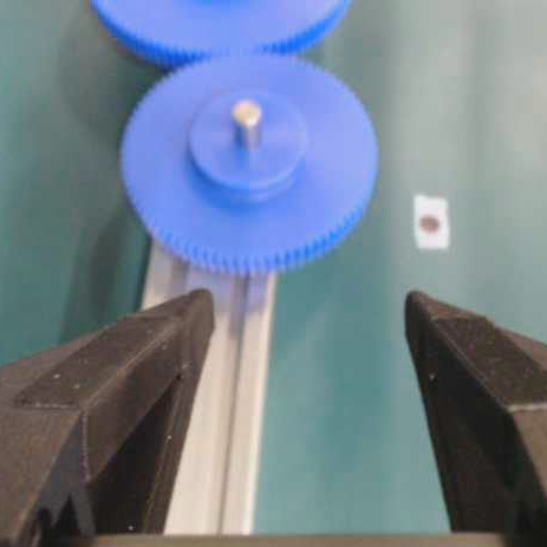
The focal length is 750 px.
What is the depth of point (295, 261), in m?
0.353
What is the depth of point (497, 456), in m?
0.101
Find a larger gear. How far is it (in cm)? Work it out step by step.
Position in the image: (169, 32)
Edges: (111, 33), (327, 33)
Apparent size = 327 - 111 = 216 px
Real size: about 11.9 cm
Distance = focal length * real size / apparent size = 750 * 11.9 / 216 = 41.3 cm
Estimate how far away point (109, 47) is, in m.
0.461
